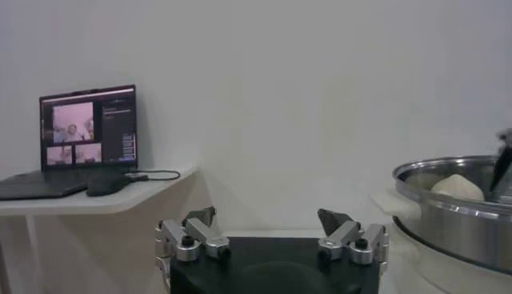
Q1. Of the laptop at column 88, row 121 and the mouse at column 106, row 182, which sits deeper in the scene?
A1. the laptop

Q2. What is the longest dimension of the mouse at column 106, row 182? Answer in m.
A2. 0.092 meters

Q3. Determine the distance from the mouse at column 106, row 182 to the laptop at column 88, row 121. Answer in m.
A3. 0.379 meters

